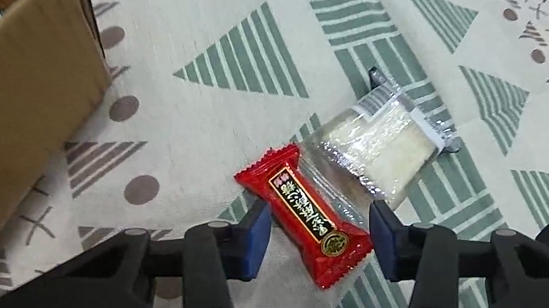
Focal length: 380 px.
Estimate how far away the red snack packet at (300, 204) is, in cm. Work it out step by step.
Real size ~ 7.1 cm
Endpoints: (262, 156), (351, 270)
Size in the image = sqrt((351 - 262)**2 + (270 - 156)**2) = 145 px
Depth = focal length * real size / size in the image = 380 * 7.1 / 145 = 18.6 cm
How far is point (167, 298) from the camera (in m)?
0.143
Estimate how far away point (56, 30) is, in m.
0.105
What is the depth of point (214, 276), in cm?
7.3
